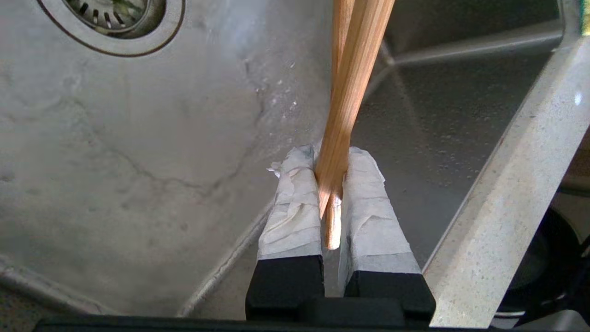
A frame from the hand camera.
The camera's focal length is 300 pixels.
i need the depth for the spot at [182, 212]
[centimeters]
Approx. 34.3 centimeters.

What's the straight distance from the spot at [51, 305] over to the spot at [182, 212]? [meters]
Approx. 0.140 meters.

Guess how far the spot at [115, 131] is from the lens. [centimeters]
Approx. 30.4 centimeters.

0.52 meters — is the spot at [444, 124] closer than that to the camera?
Yes.

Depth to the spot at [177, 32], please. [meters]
Approx. 0.323 meters.

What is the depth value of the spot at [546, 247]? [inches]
Approx. 40.0 inches.

